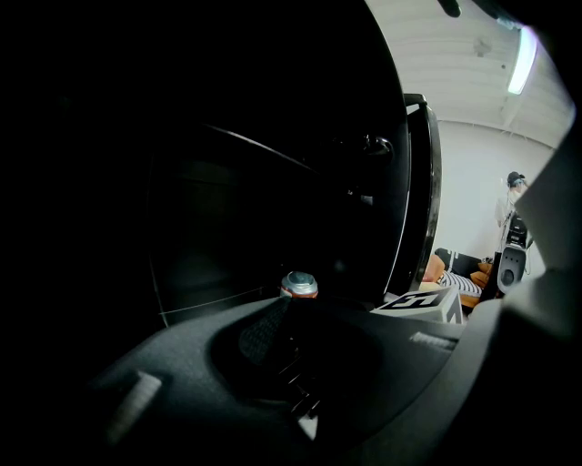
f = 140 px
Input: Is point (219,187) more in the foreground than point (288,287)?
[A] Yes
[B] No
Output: B
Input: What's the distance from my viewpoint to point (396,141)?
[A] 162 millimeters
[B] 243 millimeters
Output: A
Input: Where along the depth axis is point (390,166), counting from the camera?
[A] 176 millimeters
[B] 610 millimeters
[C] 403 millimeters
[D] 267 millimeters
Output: A
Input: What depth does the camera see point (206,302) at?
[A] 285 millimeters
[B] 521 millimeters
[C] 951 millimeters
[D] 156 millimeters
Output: A
